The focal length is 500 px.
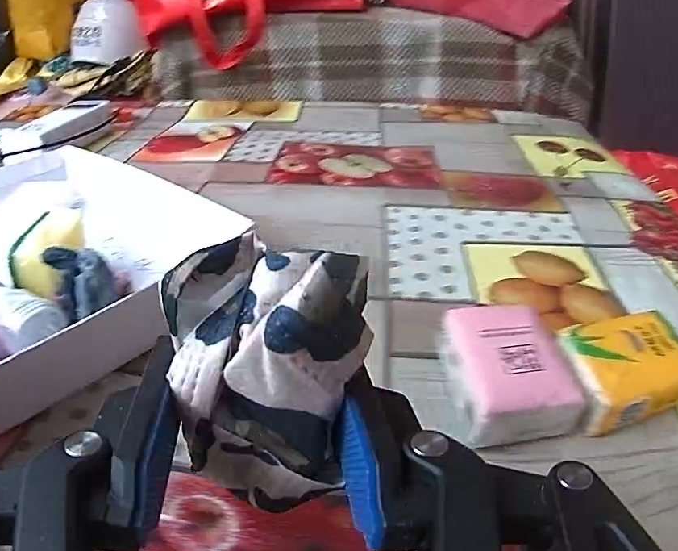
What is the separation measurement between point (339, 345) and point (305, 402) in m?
0.013

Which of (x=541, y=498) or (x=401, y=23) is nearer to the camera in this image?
(x=541, y=498)

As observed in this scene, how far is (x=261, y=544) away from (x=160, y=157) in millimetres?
426

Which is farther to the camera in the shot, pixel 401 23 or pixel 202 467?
pixel 401 23

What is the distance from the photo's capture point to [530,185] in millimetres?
435

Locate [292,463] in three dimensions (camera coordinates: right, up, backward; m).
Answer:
(-0.009, -0.039, -0.099)

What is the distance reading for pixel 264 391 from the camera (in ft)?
0.302

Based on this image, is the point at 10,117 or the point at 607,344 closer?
the point at 607,344

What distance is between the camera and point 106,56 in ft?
2.708

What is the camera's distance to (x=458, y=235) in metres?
0.361

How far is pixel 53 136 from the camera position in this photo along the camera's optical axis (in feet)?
1.518

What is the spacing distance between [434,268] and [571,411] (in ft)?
0.495

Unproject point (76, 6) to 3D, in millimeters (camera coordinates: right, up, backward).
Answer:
(-534, 560, -824)

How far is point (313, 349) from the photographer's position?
0.093m

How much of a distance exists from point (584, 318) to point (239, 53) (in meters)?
0.648

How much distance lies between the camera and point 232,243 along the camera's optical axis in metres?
0.108

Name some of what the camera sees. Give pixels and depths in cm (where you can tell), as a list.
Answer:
- yellow tissue pack (630, 369): 20.2 cm
- yellow sponge (39, 271)
- fruit-print tablecloth (461, 256): 33.9 cm
- white box (131, 303): 21.7 cm
- pink tissue pack (509, 373): 20.3 cm

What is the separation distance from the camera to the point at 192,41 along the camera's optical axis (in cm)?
73.9
